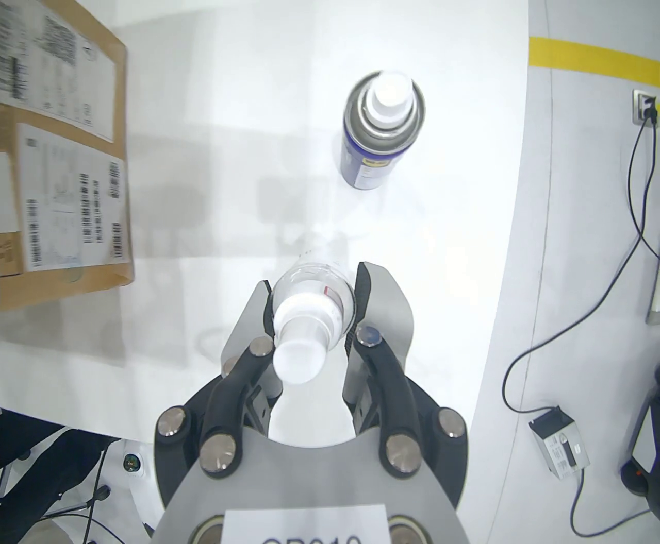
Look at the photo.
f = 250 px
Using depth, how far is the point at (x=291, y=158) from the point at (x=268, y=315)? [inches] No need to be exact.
about 7 in
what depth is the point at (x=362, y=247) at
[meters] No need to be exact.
about 0.23 m
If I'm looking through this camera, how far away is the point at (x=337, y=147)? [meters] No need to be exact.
about 0.22 m
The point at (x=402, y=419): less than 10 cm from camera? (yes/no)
yes
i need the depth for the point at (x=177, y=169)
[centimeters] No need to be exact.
about 23 cm
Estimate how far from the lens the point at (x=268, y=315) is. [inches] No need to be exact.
about 4 in
